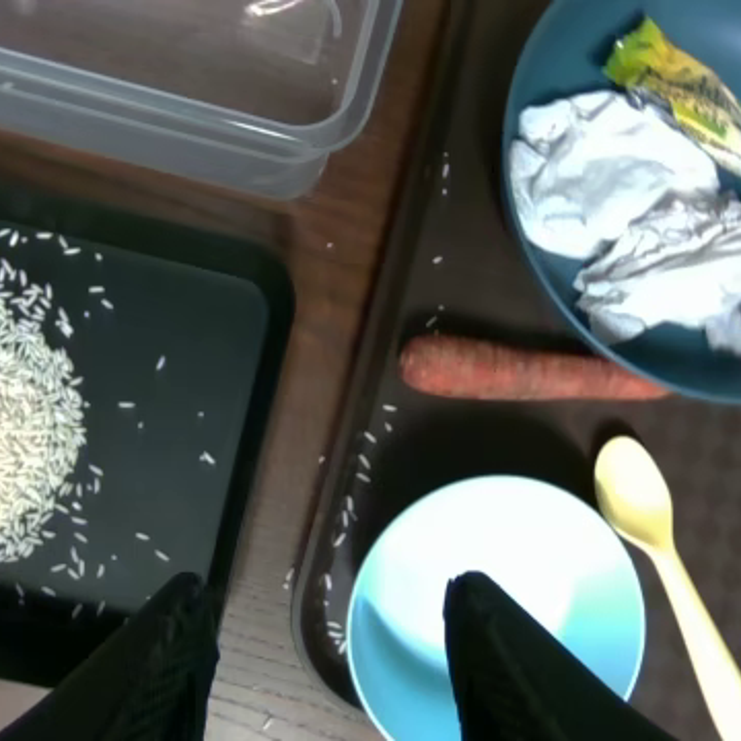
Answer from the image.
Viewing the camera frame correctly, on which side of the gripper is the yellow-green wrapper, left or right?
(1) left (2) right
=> 2
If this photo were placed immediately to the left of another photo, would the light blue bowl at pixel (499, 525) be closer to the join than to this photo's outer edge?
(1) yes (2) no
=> 1
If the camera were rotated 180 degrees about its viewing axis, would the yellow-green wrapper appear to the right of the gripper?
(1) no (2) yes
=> 1
